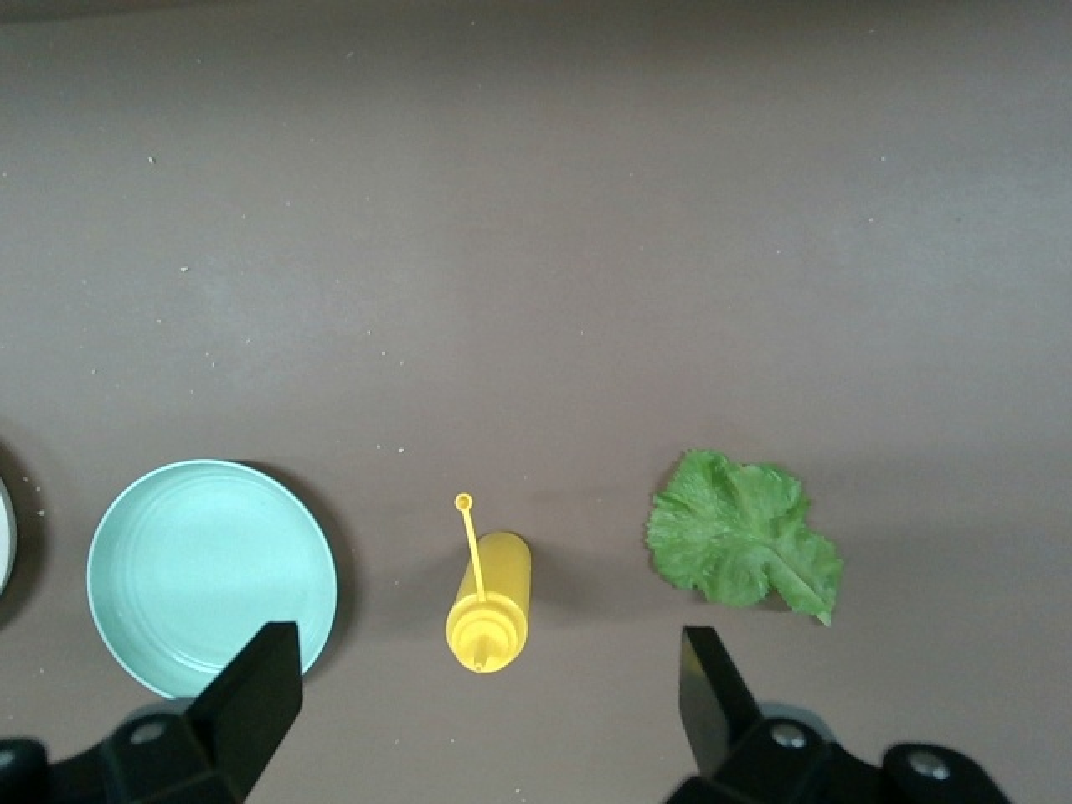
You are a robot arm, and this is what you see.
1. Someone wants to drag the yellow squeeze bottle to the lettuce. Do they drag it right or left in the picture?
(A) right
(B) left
(A) right
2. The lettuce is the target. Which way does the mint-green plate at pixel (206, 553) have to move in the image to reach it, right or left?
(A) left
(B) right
(B) right
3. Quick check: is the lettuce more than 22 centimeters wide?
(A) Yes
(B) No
(B) No
